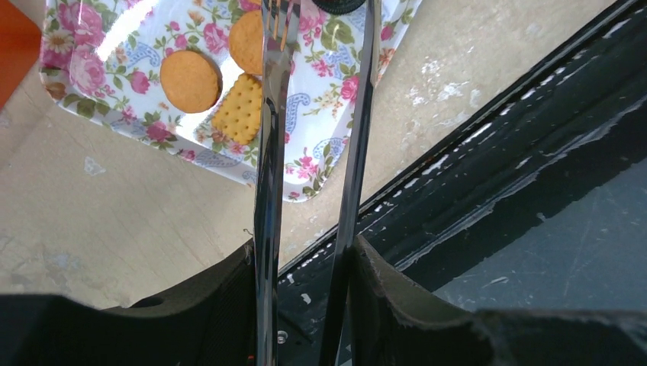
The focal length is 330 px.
On a centred gripper, which side is a bumper pad against the tan cookie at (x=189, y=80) least needed, left or right?
right
If the gripper pushed the tan cookie sideways away from itself, which way would the tan cookie slide, right or left, from the camera's view?
left
